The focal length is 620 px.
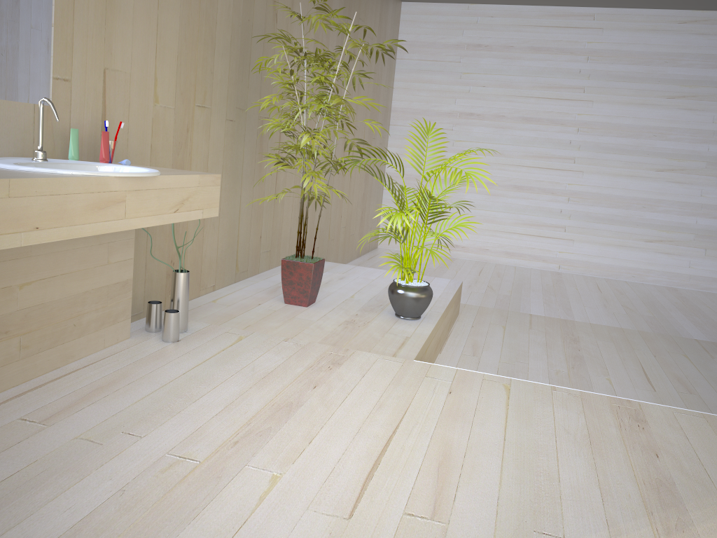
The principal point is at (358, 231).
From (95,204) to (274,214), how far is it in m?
2.69

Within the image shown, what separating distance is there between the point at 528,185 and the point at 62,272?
5.93 metres

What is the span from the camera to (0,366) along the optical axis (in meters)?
2.09

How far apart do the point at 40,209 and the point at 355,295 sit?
255 cm

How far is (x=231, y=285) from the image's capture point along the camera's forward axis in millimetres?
3962

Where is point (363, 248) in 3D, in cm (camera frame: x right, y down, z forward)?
(5, 19, 717)

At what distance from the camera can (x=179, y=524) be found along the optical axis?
1484mm

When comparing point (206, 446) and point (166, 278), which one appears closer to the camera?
point (206, 446)

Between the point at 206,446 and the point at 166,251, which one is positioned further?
the point at 166,251

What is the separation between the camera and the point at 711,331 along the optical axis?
505 centimetres

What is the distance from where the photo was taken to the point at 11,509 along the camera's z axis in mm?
1480

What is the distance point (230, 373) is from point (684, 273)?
612 cm

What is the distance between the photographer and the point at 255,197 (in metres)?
4.19

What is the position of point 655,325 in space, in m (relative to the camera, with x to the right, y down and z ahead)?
(2.44, 0.77, 5.09)

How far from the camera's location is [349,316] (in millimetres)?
3487

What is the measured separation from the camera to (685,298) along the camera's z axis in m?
6.41

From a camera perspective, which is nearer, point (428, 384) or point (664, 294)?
point (428, 384)

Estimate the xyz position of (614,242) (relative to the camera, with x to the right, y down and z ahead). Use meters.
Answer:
(2.94, 0.12, 7.12)

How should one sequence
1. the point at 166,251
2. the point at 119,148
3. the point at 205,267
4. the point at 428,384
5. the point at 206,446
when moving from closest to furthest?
the point at 206,446 → the point at 428,384 → the point at 119,148 → the point at 166,251 → the point at 205,267

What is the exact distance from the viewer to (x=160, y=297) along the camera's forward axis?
3.22 m

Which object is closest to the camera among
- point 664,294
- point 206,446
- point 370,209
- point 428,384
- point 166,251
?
point 206,446

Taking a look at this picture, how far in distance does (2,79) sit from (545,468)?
2201 mm

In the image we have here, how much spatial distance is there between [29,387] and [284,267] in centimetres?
162
